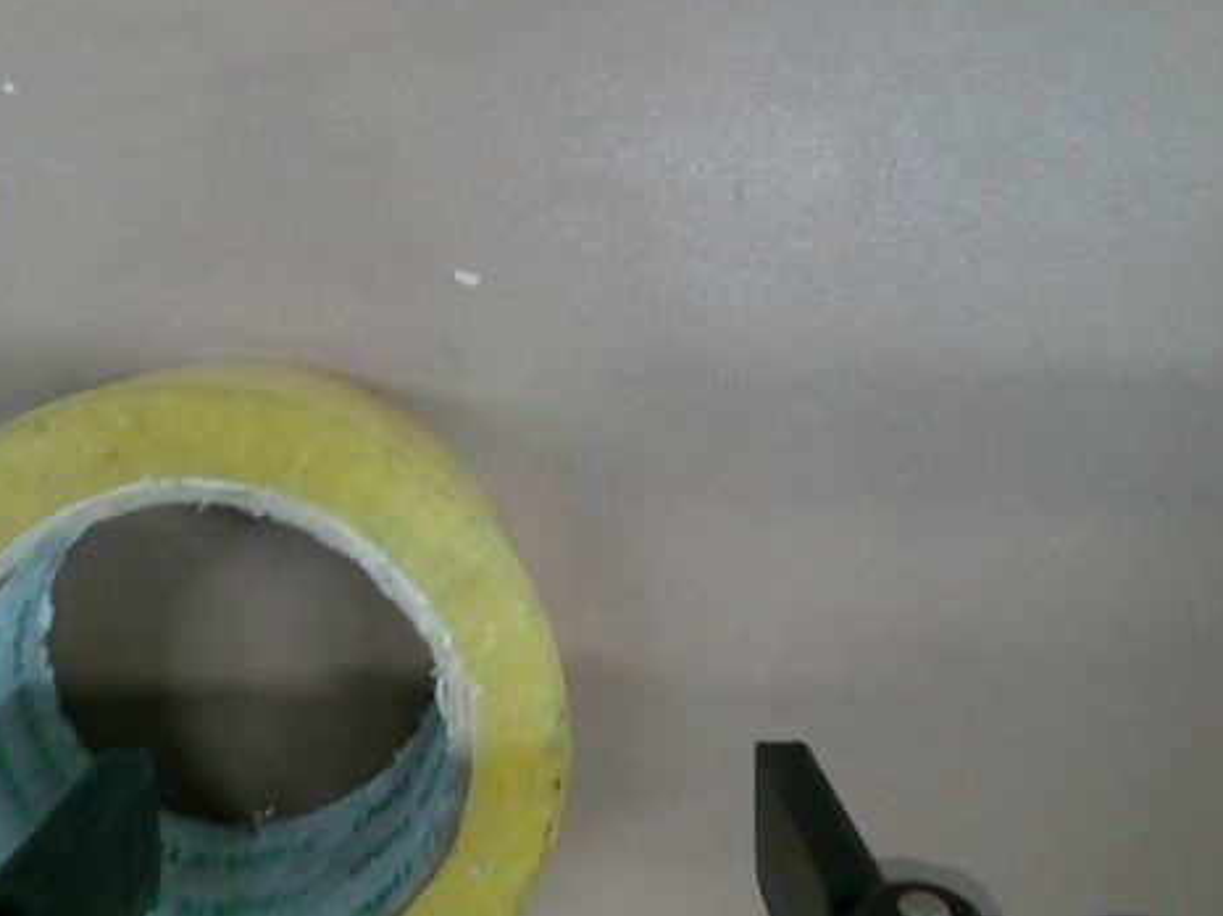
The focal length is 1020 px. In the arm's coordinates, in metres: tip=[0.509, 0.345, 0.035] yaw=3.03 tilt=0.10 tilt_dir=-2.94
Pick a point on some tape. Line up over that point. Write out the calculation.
Tape: at (356, 909)
Going straight down, the gripper lands at: (457, 764)
Offset right in the picture ≈ -0.017 m
Offset up in the picture ≈ -0.023 m
Picture right, in the arm's axes = (cos(yaw), sin(yaw)) = (cos(3.03), sin(3.03)) = (-0.994, 0.111)
Picture up, in the arm's axes = (-sin(yaw), cos(yaw)) = (-0.111, -0.994)
Move = offset right × picture right + offset up × picture up = -0.017 × (-0.994, 0.111) + (-0.023) × (-0.111, -0.994) = (0.019, 0.021) m
Target = tip + move = (0.509, 0.345) + (0.019, 0.021) = (0.528, 0.366) m
Distance to move = √(0.019² + 0.021²) = 0.028 m
Already lined up (within 0.02 m)? 0.028 ≥ 0.02, so no
